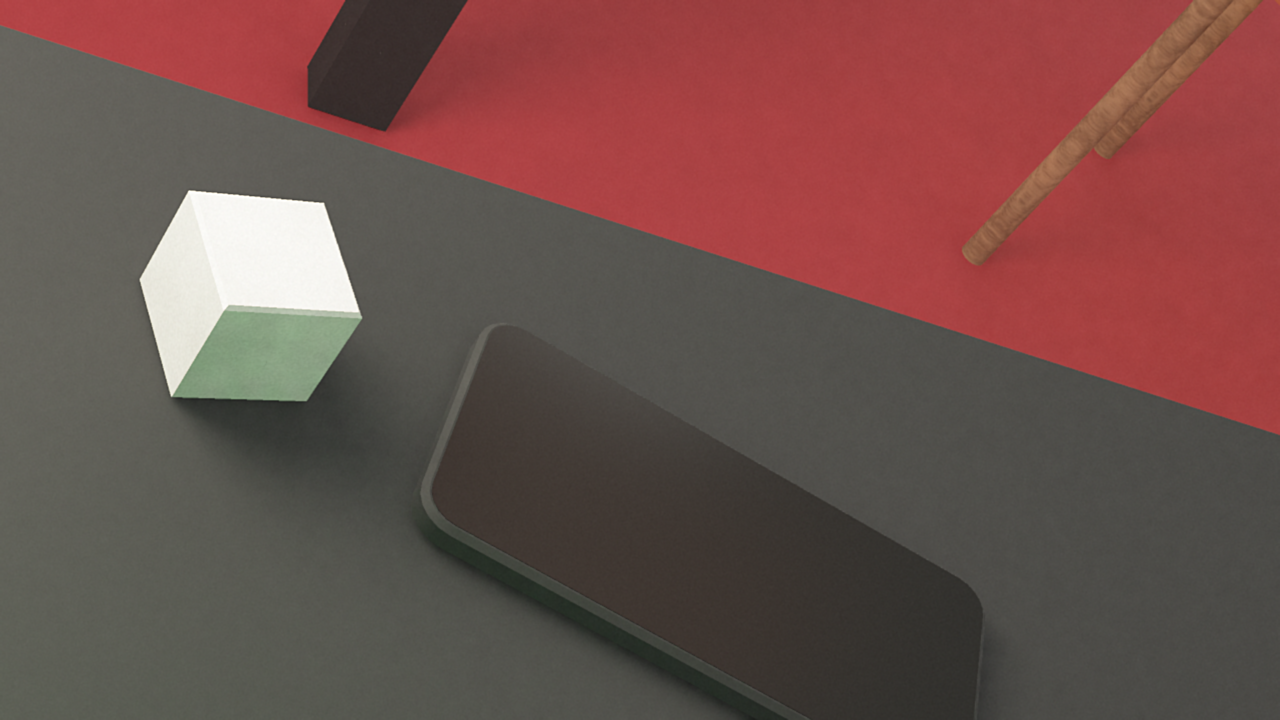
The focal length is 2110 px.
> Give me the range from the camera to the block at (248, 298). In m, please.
About 0.44 metres.
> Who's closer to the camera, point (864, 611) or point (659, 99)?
Point (864, 611).
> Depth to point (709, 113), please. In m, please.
About 2.15 metres.
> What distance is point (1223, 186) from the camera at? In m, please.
About 2.63 metres.
